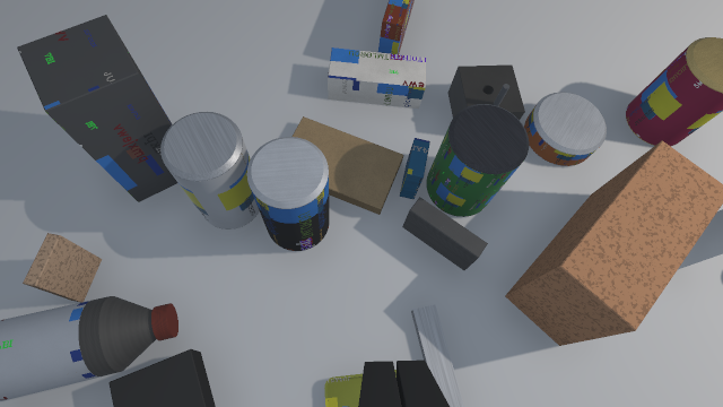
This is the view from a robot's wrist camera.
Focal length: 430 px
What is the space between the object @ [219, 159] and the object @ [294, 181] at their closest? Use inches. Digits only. 0.4
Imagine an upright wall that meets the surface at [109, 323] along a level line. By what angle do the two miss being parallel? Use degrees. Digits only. 57
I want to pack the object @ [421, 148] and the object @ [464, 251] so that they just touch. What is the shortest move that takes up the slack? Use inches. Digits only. 0.7
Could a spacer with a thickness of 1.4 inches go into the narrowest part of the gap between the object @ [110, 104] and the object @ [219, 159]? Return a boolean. False
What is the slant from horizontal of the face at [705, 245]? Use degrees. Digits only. 90
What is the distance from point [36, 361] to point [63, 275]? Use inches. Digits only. 2.9
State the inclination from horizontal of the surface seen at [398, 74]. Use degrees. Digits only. 0
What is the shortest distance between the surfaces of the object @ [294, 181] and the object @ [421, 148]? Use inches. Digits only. 3.2
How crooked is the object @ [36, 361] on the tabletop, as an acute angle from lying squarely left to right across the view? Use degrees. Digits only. 14
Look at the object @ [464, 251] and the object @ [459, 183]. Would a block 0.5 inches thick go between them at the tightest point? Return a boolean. True
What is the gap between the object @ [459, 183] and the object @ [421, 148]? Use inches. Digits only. 0.4
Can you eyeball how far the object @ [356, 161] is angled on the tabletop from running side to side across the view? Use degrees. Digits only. 22
